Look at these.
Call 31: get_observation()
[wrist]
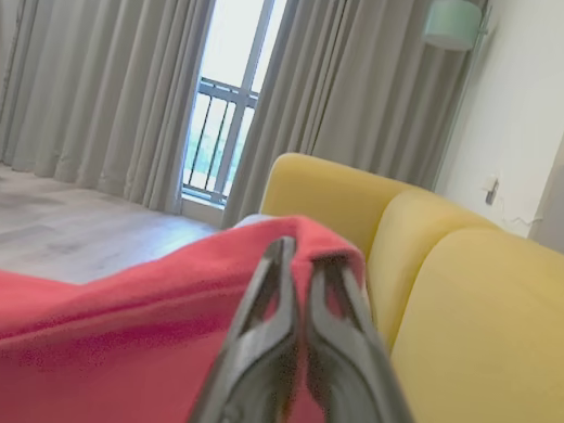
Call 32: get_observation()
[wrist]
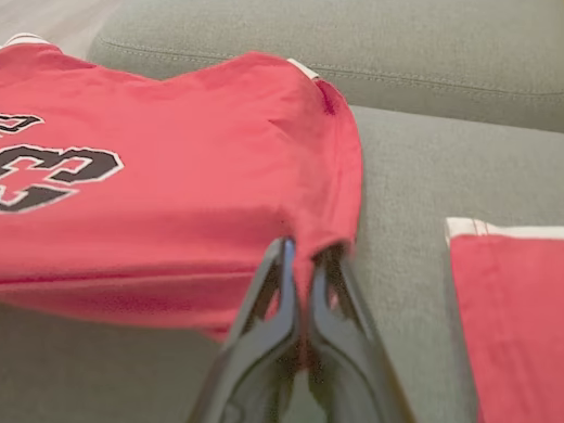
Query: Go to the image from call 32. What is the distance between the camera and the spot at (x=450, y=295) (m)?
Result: Estimated at 0.24 m.
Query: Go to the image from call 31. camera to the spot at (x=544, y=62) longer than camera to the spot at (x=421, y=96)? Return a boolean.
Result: False
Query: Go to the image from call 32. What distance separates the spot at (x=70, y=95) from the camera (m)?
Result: Estimated at 0.35 m.
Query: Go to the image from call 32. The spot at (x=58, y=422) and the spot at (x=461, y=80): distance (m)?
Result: Roughly 0.44 m.
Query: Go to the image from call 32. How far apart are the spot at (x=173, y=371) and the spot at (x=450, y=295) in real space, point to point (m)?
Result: That's roughly 0.12 m.
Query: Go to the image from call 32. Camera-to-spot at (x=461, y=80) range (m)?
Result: Estimated at 0.50 m.
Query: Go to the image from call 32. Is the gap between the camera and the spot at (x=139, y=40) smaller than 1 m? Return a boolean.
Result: True
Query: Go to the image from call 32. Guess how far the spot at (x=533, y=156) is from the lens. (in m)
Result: Approximately 0.34 m.
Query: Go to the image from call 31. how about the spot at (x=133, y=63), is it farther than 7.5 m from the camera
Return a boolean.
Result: False
